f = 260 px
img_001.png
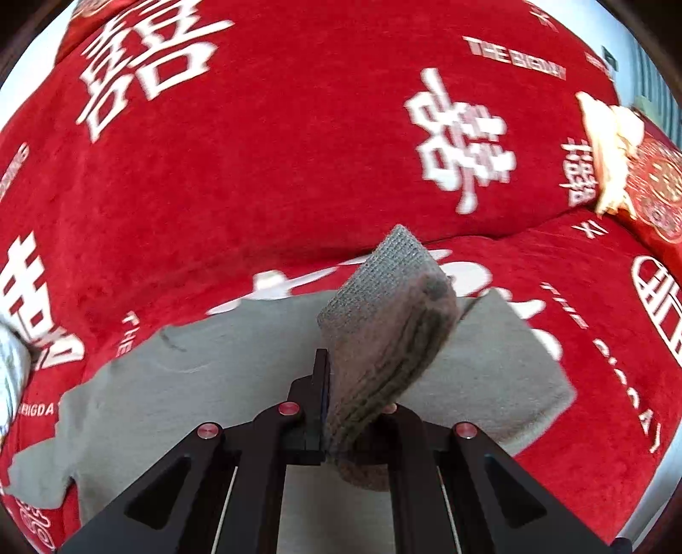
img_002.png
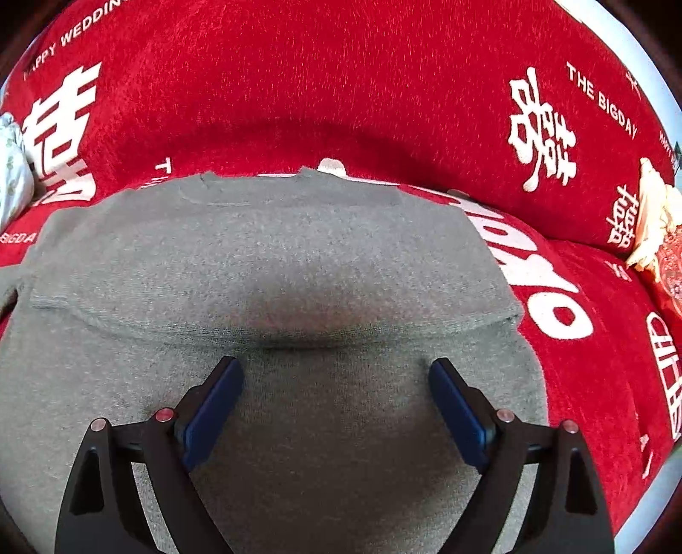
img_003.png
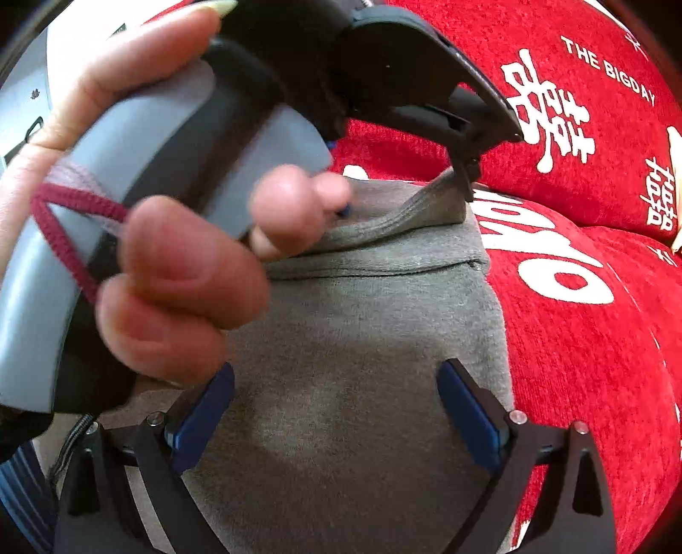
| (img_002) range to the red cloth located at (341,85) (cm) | 22.4 |
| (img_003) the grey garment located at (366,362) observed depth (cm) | 12.0 |
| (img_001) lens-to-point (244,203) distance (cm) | 26.2 |
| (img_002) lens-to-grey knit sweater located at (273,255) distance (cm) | 16.7 |
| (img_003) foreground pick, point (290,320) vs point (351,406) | point (351,406) |
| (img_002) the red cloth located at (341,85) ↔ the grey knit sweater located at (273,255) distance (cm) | 21.6 |
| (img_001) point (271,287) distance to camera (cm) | 34.7 |
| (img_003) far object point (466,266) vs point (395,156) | point (395,156) |
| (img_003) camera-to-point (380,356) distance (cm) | 12.1 |
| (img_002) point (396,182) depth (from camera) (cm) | 33.1 |
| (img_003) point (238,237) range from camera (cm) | 5.6 |
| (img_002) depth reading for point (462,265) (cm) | 17.2 |
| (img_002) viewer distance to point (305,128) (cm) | 26.3 |
